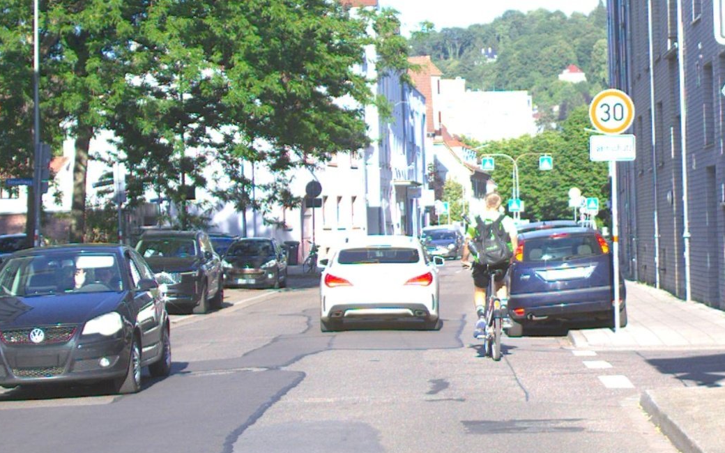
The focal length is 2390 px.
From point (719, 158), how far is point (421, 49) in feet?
79.8

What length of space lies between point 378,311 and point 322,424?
15.4m

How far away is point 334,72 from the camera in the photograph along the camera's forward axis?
64229 mm

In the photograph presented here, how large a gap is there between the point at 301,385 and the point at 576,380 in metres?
2.68

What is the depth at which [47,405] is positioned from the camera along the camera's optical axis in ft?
75.7

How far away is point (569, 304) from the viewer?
108 feet

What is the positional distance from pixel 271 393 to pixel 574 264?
11456 mm

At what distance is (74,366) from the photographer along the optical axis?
73.1ft

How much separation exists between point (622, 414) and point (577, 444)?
2.26m

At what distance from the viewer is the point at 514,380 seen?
76.5 ft

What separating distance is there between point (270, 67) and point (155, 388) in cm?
3499

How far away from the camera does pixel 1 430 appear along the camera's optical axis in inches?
778

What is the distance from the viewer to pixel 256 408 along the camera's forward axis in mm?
20323

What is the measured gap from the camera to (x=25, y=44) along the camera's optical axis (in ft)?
180

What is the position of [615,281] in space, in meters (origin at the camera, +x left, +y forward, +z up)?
(-3.51, 33.02, -0.76)

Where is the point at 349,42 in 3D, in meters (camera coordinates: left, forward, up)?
(0.34, 63.42, 4.86)

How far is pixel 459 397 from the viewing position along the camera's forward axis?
21063mm

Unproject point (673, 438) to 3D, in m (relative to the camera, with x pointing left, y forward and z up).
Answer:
(-2.26, 17.25, -1.53)
